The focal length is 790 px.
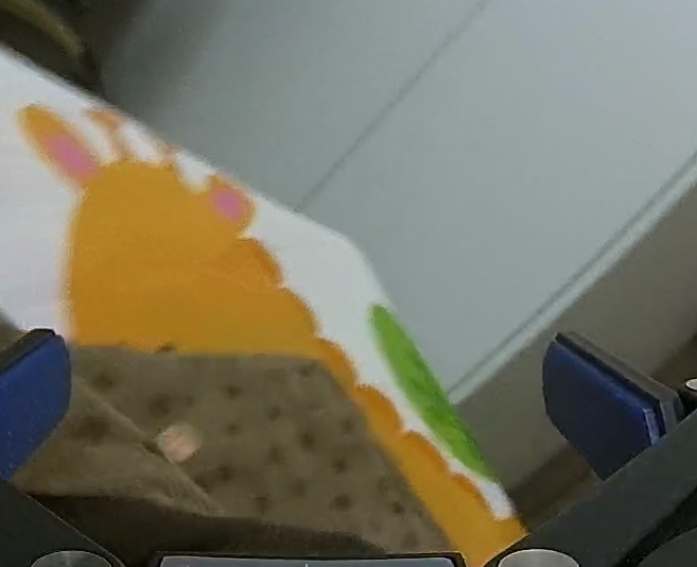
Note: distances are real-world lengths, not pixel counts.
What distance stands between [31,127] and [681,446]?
1.288ft

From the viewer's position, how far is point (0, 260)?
331 millimetres

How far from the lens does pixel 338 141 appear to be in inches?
42.00

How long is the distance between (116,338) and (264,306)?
0.374 ft

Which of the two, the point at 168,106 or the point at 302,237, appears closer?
the point at 302,237

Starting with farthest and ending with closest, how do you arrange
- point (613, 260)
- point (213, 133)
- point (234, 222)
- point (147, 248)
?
point (213, 133) > point (613, 260) > point (234, 222) > point (147, 248)

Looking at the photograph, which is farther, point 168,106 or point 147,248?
point 168,106

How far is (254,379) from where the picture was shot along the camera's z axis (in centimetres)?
33.4

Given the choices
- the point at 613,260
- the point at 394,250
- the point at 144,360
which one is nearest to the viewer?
the point at 144,360

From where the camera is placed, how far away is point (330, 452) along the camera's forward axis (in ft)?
1.132

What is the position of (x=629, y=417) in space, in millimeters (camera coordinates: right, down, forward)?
(43, 22, 116)

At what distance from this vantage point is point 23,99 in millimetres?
411

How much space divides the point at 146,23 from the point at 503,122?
2.765 ft

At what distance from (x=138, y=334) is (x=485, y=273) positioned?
1.909 ft

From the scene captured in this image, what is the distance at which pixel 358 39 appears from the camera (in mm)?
1068

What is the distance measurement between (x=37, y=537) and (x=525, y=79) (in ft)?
2.908

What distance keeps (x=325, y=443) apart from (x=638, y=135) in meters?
0.581

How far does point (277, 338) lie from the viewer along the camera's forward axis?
44.0 centimetres

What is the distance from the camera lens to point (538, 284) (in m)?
0.847

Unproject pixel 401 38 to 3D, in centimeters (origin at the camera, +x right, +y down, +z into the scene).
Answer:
(7.2, -31.9, 101.5)

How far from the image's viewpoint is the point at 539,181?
860 millimetres

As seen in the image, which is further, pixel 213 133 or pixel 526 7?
pixel 213 133

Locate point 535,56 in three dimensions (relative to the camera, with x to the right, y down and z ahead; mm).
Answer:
(218, -256, 878)
